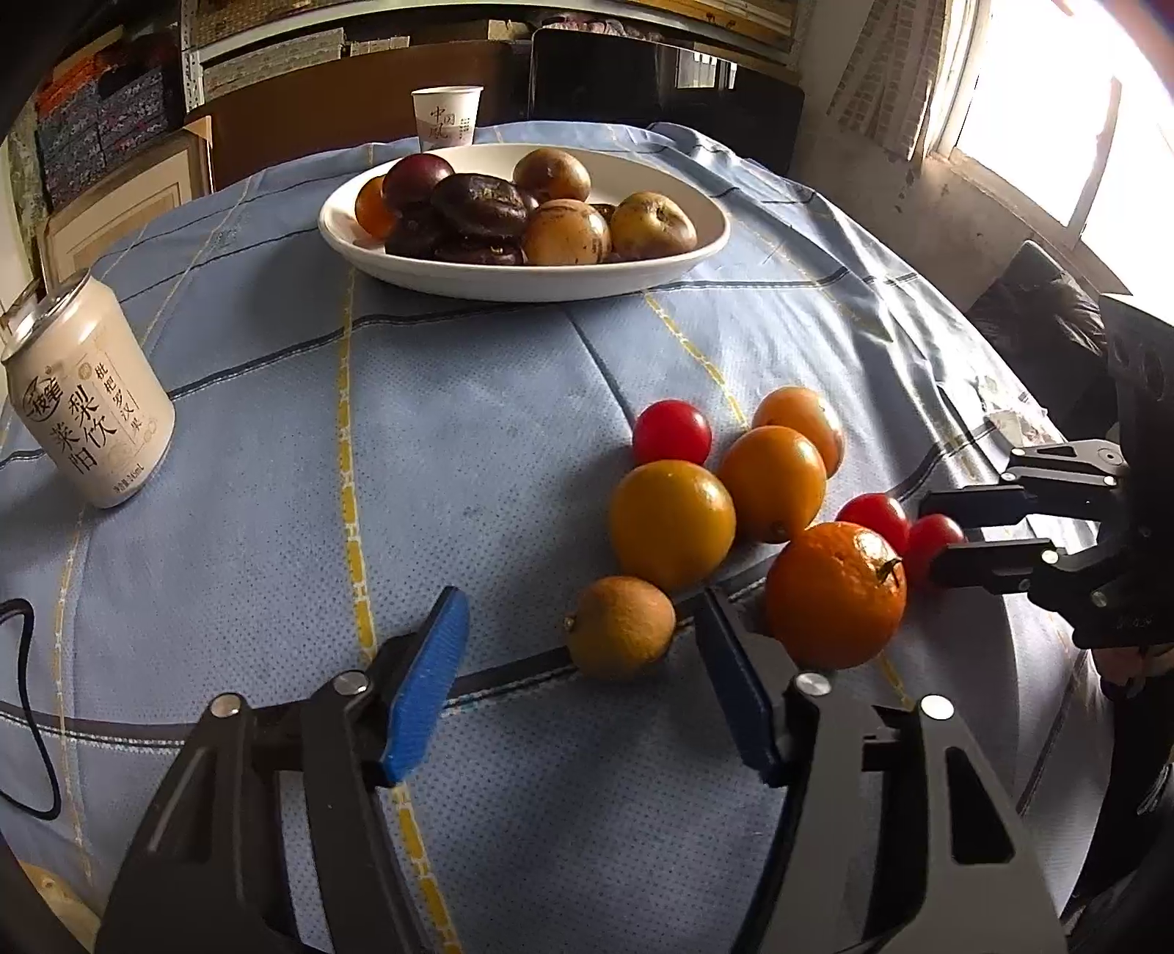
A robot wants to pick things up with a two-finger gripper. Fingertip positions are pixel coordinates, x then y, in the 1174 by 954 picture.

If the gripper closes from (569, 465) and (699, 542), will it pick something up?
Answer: No

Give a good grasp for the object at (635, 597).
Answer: [[541, 587], [687, 686]]

